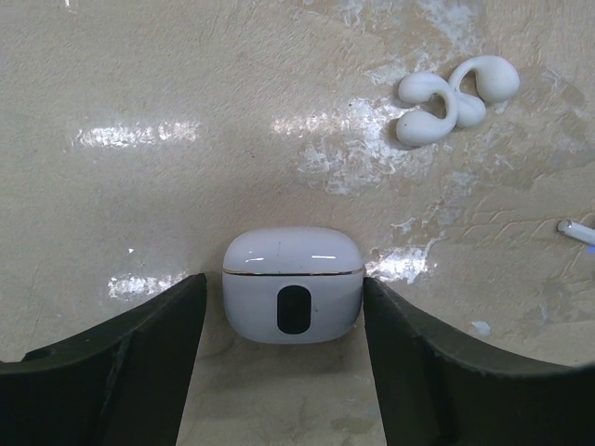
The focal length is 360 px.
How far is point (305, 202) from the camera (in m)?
0.150
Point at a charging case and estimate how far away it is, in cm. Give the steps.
Pixel: (292, 269)
Opposite edges: (222, 285), (363, 285)
Size in the image = 363 - 222 = 141 px
Actual size: about 5.2 cm
Distance from the camera = focal length * actual size / size in the image = 360 * 5.2 / 141 = 13.3 cm
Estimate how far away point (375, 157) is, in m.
0.149
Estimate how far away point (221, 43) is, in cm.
13.9
